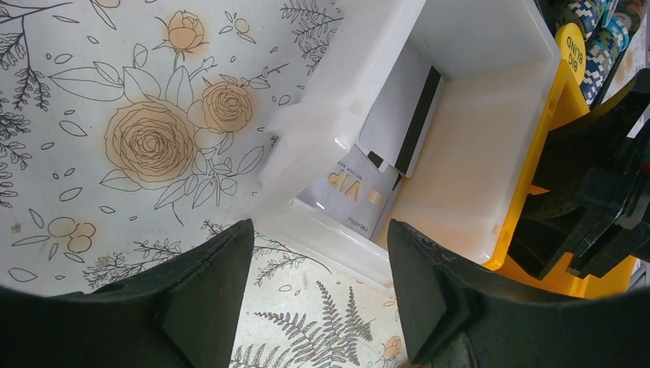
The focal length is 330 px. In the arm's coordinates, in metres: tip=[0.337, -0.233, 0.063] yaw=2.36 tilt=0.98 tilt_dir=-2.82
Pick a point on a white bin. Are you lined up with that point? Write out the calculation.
White bin: pixel (484, 38)
Spot straight below the gripper: (312, 226)
Offset right in the picture: about 0.119 m
Offset up in the picture: about 0.111 m
Picture right, in the arm's axes = (cos(yaw), sin(yaw)) = (cos(2.36), sin(2.36)) = (-0.710, 0.704)
Picture up, in the arm's axes = (-sin(yaw), cos(yaw)) = (-0.704, -0.710)
Move = offset right * picture right + offset up * picture up = 0.119 * (-0.710, 0.704) + 0.111 * (-0.704, -0.710) = (-0.163, 0.005) m
New position = tip + move = (0.337, -0.233) + (-0.163, 0.005) = (0.174, -0.228) m
Length of the move = sqrt((-0.163)^2 + 0.005^2) = 0.163 m
Lined up (within 0.02 m)? 0.163 >= 0.02, so no
